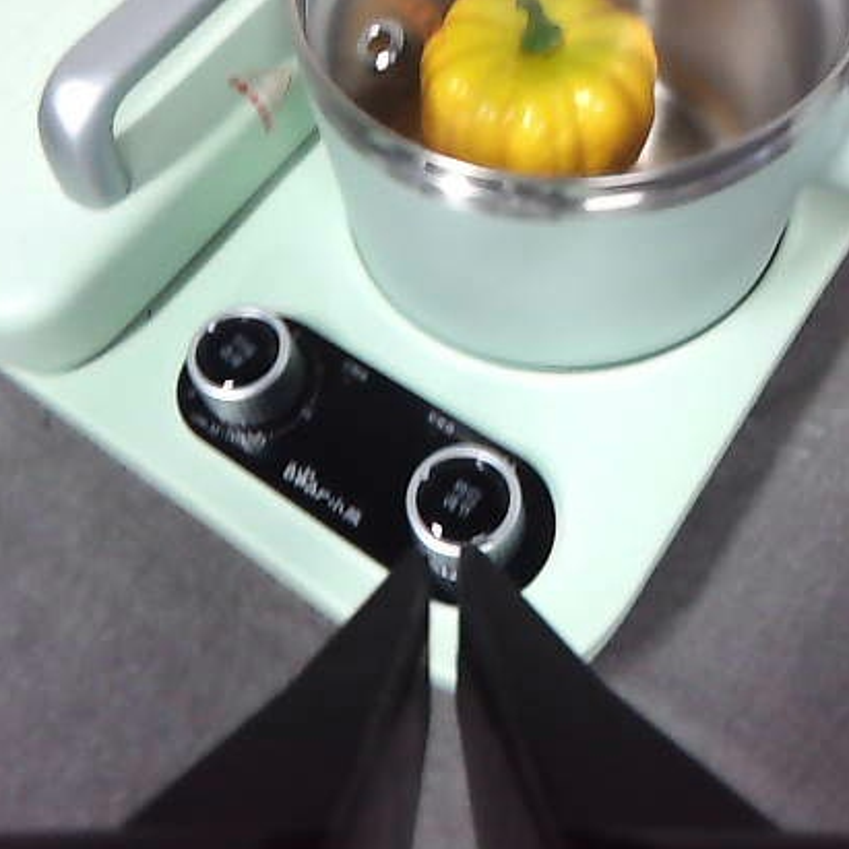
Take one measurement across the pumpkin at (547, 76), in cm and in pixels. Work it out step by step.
True size ≈ 7.4 cm
Endpoints: (420, 69), (653, 82)
Size in the image = √((653 − 420)² + (82 − 69)²) = 233 px
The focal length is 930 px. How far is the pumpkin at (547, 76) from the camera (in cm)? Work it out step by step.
Depth = focal length × true size / size in the image = 930 × 7.4 / 233 = 29.5 cm
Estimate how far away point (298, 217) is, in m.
0.335
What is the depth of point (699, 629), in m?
0.311
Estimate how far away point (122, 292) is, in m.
0.305
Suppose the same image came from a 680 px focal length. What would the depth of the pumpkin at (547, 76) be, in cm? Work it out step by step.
Depth = focal length × true size / size in the image = 680 × 7.4 / 233 = 21.6 cm
